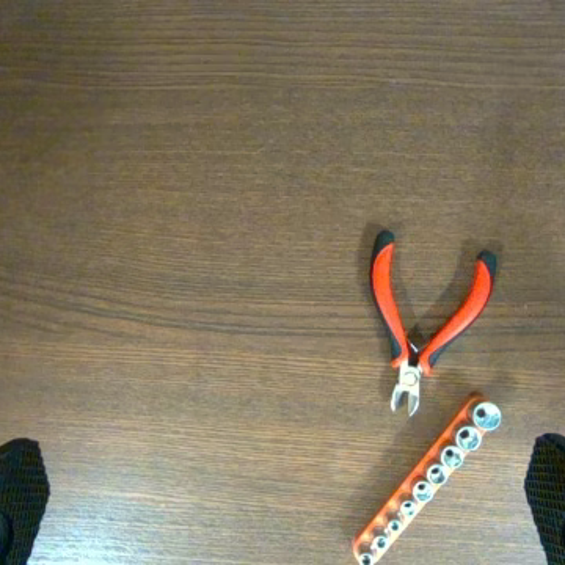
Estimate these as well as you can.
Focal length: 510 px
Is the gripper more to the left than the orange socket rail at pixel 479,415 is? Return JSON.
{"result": true}
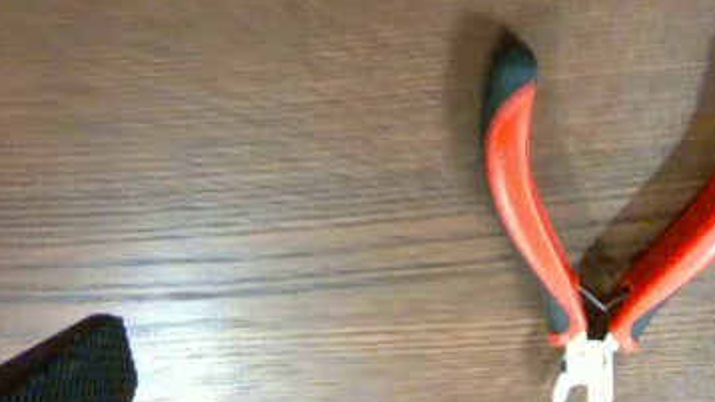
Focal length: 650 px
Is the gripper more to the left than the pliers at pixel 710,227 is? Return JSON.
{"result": true}
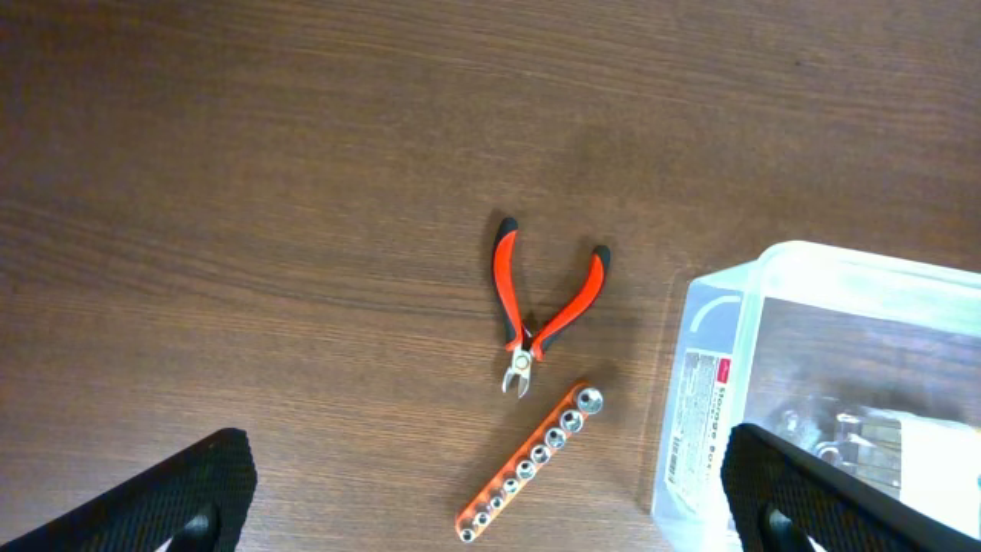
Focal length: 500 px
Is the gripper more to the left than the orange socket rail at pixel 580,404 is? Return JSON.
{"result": true}
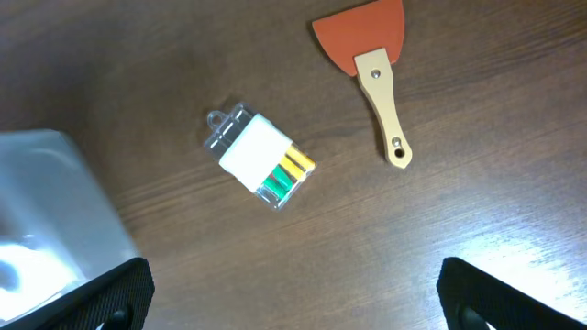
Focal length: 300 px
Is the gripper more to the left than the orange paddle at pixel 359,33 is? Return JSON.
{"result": true}
